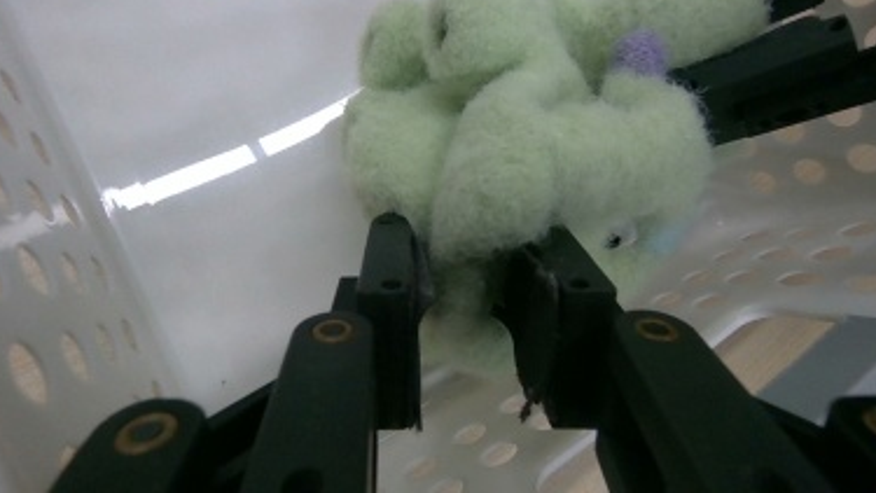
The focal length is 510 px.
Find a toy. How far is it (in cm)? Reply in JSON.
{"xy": [524, 129], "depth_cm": 8.0}
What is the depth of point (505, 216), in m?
0.08
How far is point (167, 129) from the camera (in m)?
0.14
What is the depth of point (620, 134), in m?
0.09
